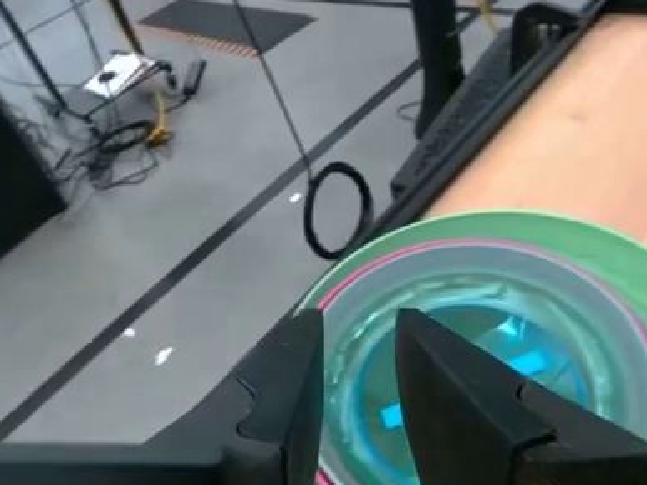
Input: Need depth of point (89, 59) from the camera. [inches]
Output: 121.6 inches
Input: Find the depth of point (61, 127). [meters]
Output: 2.634 meters
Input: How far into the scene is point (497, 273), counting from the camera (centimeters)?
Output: 34.1 centimeters
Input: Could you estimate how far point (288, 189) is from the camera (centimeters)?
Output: 200.8 centimeters
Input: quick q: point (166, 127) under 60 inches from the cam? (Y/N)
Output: N
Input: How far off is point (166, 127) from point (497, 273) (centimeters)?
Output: 238.4 centimeters
